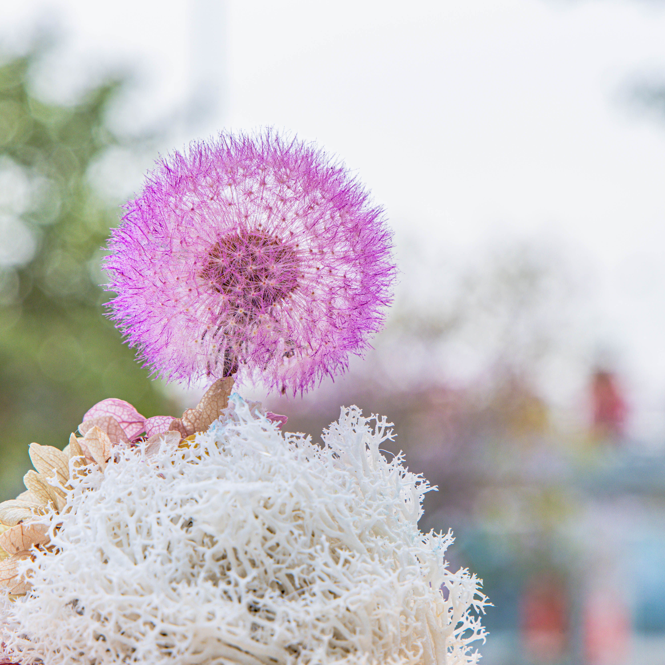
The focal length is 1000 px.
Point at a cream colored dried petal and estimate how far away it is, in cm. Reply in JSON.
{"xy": [208, 406], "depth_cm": 15.8}
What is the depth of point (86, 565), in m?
0.13
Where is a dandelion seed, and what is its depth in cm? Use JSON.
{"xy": [251, 265], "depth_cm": 15.6}
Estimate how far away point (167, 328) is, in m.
0.16
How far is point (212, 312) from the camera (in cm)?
15.9
